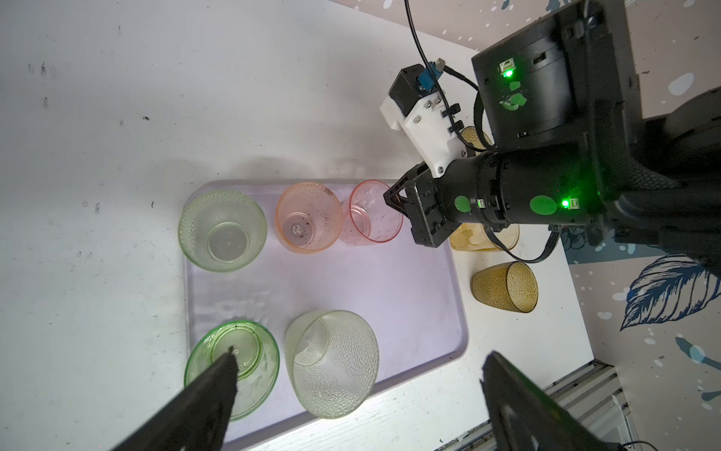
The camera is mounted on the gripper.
Input: Check which of the spot at pixel 399,256 and the spot at pixel 601,237 is farther from the camera.
a: the spot at pixel 399,256
b: the spot at pixel 601,237
Output: a
Input: Say the depth of the spot at pixel 347,84.
a: 159.2 centimetres
b: 303.8 centimetres
c: 83.4 centimetres
d: 43.7 centimetres
Output: d
Input: Which is at a greater distance from the camera, the spot at pixel 430,346 or the spot at pixel 198,302?
a: the spot at pixel 430,346
b: the spot at pixel 198,302
Output: a
Input: which one closer to camera, the spot at pixel 483,206 or the spot at pixel 180,274?
a: the spot at pixel 180,274
b: the spot at pixel 483,206
Output: b
